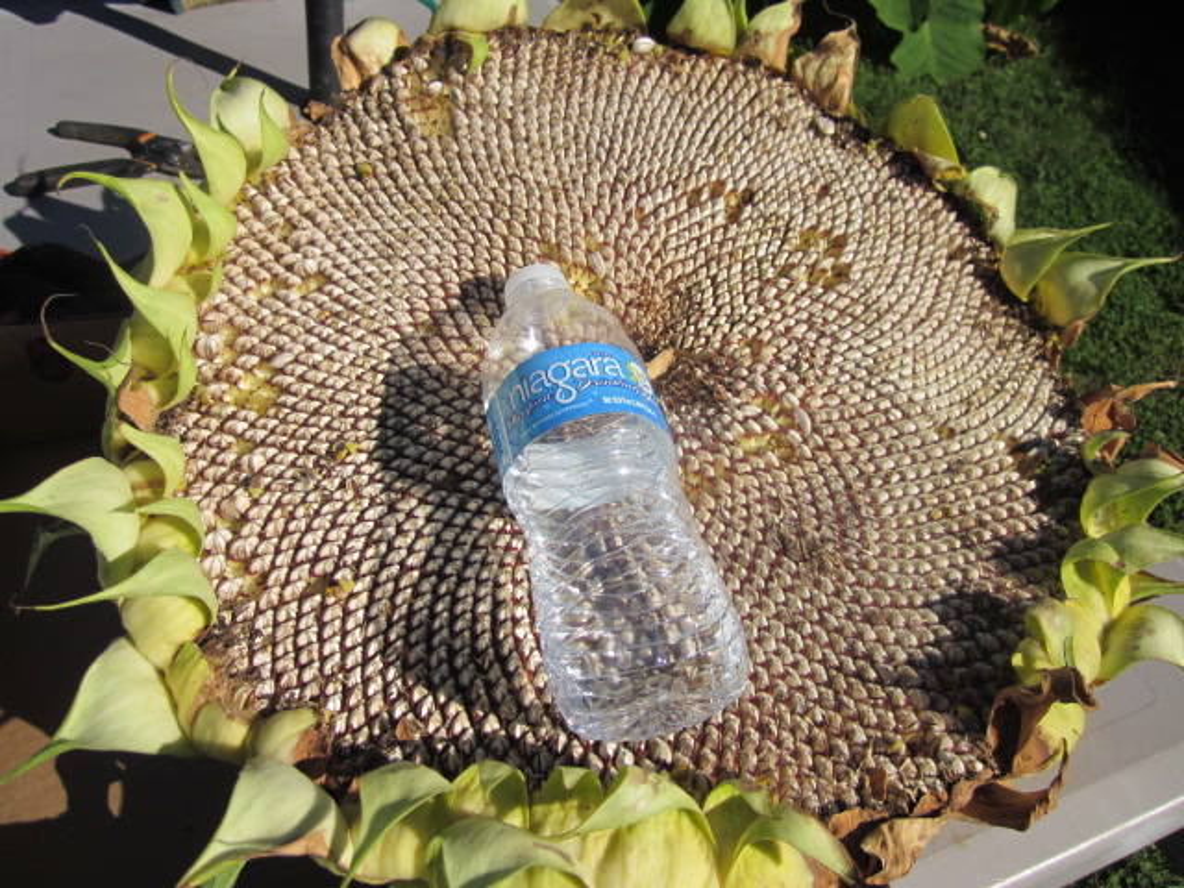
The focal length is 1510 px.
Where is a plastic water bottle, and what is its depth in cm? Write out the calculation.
Position in the image: (605, 520)
Opposite edges: (528, 269), (668, 731)
Span in pixels = sqrt((668 - 528)^2 + (731 - 269)^2) = 483 px
Physical span ≈ 19.9 cm
Depth = focal length * physical span / span in pixels = 1510 * 19.9 / 483 = 62.2 cm
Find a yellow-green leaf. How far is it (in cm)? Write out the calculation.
Position in the image: (158, 583)
Opposite edges: (37, 607), (208, 579)
Span in pixels = sqrt((208 - 37)^2 + (607 - 579)^2) = 173 px
Physical span ≈ 6.4 cm
Depth = focal length * physical span / span in pixels = 1510 * 6.4 / 173 = 55.9 cm
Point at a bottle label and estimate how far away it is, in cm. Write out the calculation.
Position in the image: (567, 394)
Opposite edges: (489, 419), (644, 370)
Span in pixels = sqrt((644 - 489)^2 + (419 - 370)^2) = 163 px
Physical span ≈ 6.3 cm
Depth = focal length * physical span / span in pixels = 1510 * 6.3 / 163 = 58.4 cm
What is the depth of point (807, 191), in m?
0.726
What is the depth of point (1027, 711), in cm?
57.8
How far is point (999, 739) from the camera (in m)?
0.590
